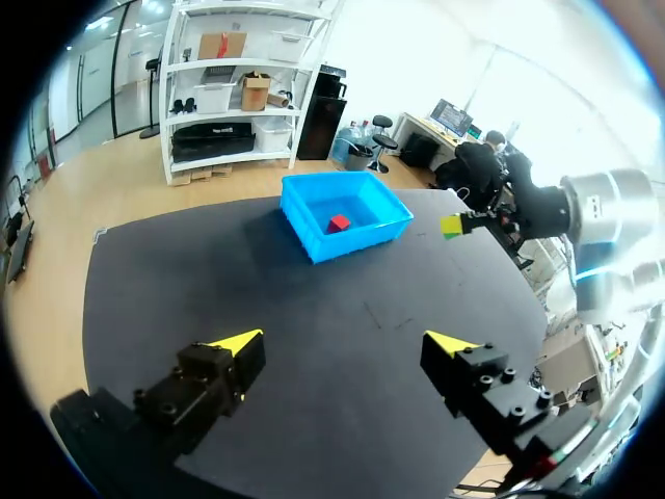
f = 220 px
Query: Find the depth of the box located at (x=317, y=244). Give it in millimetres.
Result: 337 millimetres
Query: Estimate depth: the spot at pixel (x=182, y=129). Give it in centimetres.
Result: 118.2 centimetres
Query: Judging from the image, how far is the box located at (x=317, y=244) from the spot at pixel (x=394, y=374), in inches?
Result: 9.1 inches
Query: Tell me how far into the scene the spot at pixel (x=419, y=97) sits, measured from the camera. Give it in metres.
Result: 2.147 metres
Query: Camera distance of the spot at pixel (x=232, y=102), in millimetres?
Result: 1191 millimetres
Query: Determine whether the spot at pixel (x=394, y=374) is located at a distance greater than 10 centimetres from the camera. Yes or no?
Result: Yes
